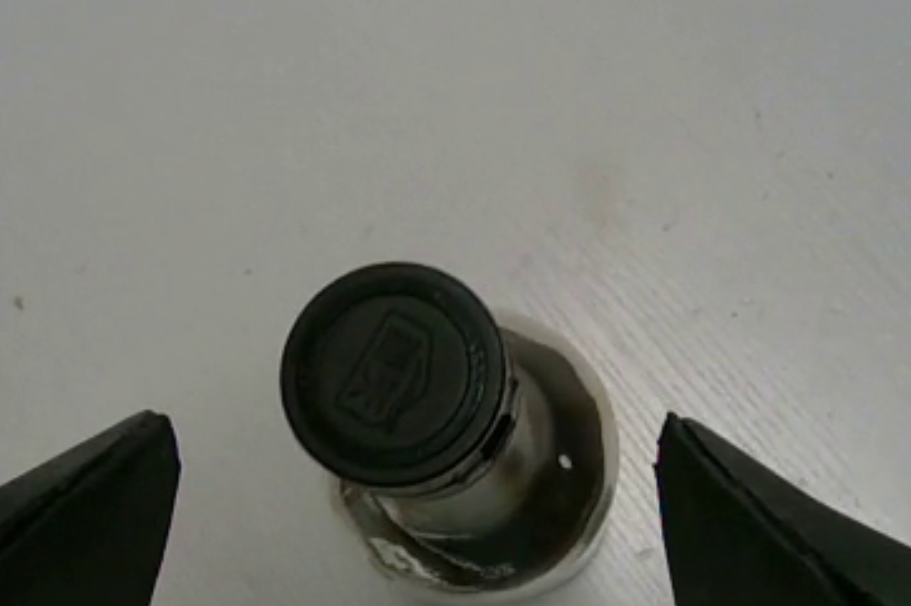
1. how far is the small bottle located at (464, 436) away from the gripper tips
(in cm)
2.2 cm.
